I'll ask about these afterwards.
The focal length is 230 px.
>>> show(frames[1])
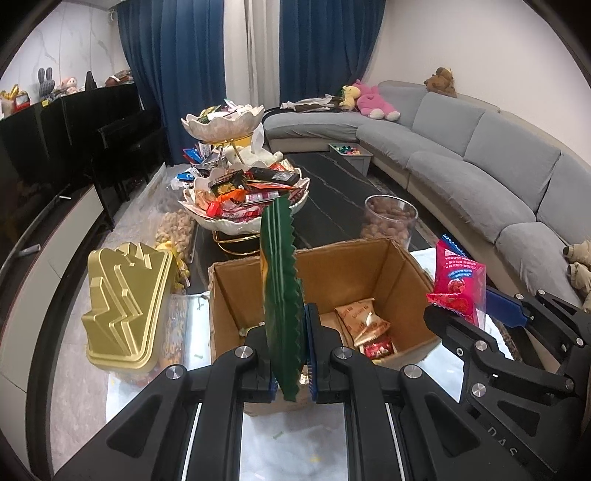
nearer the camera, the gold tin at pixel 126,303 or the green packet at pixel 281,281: the green packet
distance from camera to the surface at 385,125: 159.4 cm
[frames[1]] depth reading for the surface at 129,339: 20.1 cm
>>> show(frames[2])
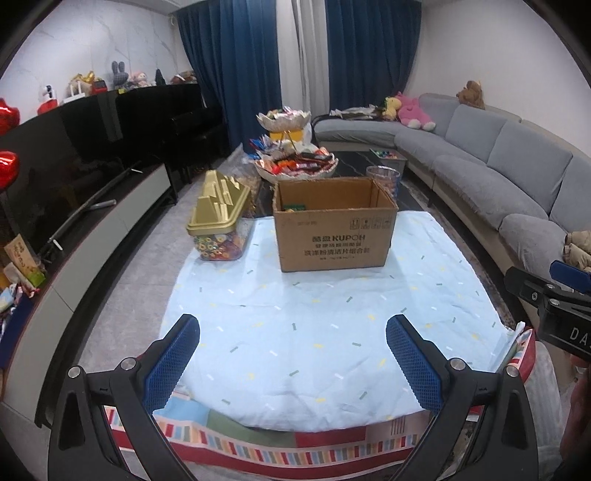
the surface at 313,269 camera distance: 48.5 cm
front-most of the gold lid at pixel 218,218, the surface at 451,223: the gold lid at pixel 218,218
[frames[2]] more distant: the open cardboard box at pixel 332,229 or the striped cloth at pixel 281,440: the open cardboard box
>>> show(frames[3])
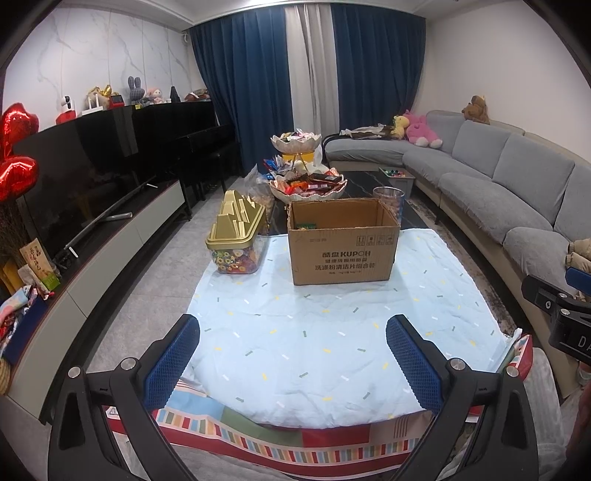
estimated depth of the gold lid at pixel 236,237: 53.3 cm
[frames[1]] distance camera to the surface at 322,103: 180.0 cm
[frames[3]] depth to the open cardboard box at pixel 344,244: 45.6 cm
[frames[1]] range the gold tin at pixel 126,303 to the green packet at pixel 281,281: 26.2 cm
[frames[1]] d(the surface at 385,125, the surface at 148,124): 216.0 cm
